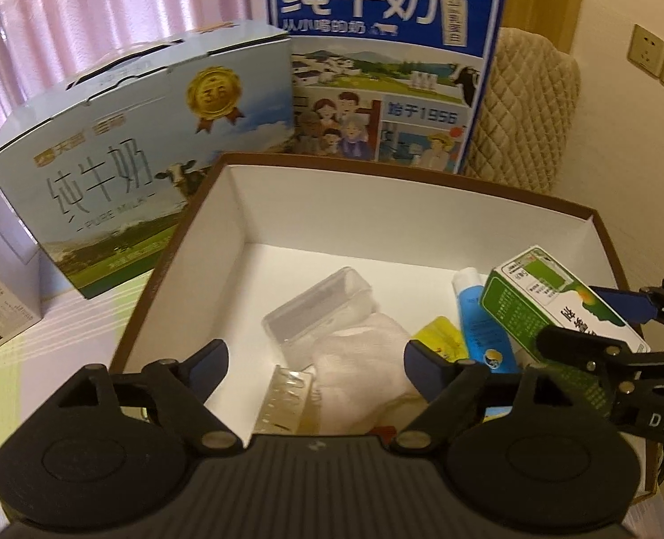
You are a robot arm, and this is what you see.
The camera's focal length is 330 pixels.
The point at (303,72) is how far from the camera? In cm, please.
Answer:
about 29.9 centimetres
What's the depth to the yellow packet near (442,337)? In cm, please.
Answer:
about 26.5 centimetres
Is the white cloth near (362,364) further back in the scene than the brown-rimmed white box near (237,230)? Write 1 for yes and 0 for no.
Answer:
0
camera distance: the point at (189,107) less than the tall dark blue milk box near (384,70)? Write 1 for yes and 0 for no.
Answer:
1
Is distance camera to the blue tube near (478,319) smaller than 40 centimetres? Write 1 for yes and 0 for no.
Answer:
1
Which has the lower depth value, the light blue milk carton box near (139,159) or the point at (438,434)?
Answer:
the point at (438,434)
